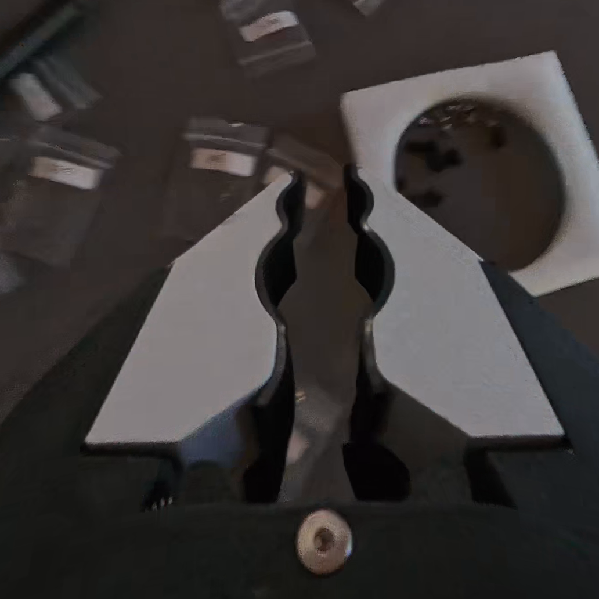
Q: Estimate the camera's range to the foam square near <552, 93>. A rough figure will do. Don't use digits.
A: Twenty-two centimetres
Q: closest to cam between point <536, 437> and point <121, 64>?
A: Point <536, 437>
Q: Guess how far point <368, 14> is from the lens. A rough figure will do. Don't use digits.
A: Twenty-three centimetres
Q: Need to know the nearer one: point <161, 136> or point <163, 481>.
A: Point <163, 481>
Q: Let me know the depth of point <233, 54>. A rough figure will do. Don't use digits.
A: Twenty-three centimetres
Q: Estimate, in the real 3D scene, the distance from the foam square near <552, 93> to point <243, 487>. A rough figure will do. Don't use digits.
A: Twenty-four centimetres
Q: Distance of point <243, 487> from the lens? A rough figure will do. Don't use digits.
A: Twenty-two centimetres
